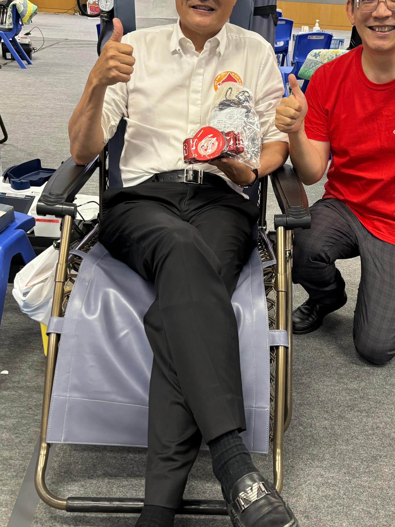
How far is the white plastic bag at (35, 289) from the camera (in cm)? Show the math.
Opposite edges: (52, 245), (42, 323)
True size ≈ 22.4 cm
Apparent size = √((52 − 42)² + (323 − 245)²) = 79 px
Focal length ≈ 610 px
Distance from the camera = focal length × true size / apparent size = 610 × 22.4 / 79 = 173.0 cm
